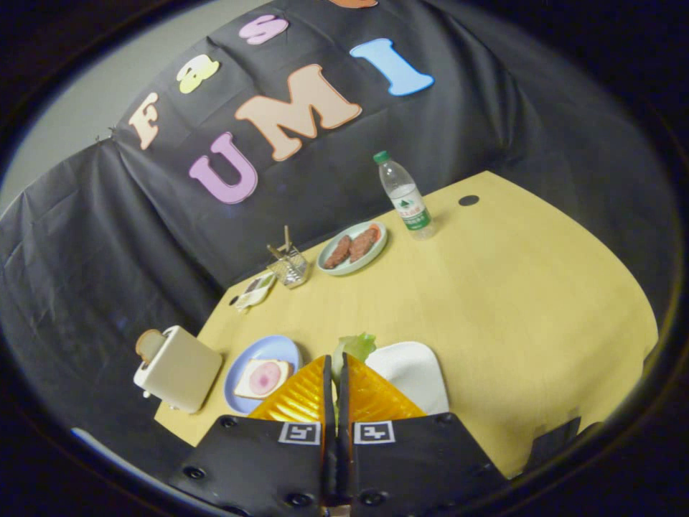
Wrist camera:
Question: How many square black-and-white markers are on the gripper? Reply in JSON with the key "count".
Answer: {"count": 2}

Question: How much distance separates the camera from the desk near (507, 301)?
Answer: Roughly 27.6 centimetres

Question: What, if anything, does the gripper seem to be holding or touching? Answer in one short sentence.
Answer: The gripper seems to be holding a piece of green lettuce.

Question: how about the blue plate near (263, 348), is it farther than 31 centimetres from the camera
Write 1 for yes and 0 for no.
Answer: 1

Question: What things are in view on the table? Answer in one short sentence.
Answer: There is a toaster with bread, a blue plate with bread and a pink slice, a plate of cooked meat, a plastic bottle, a clear holder, a small divided dish, some lettuce and a white plate.

